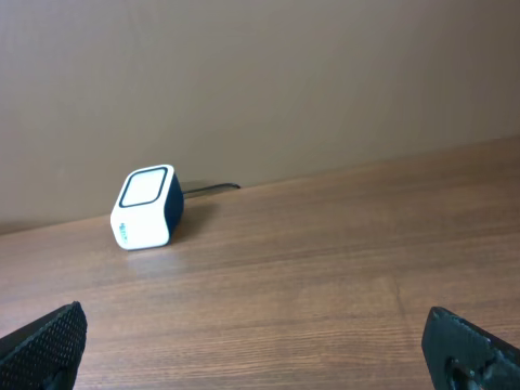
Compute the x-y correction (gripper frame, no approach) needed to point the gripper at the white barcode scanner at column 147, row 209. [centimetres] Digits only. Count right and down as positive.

(-15.8, 16.2)

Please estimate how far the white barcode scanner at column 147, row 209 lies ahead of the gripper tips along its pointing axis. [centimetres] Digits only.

38.2

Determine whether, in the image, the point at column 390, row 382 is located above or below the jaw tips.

below

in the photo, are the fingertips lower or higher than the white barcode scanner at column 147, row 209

lower

